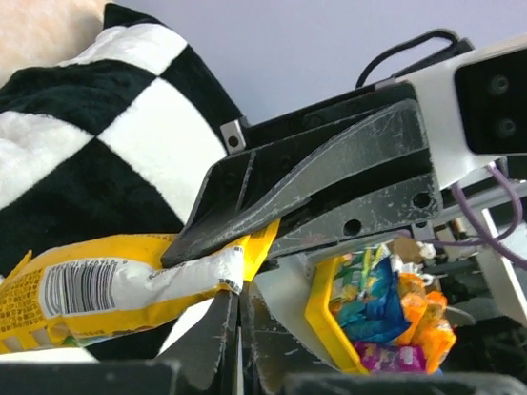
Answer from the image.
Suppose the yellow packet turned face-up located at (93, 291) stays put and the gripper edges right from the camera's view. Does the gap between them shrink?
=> no
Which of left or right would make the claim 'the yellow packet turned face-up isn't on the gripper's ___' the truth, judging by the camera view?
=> right
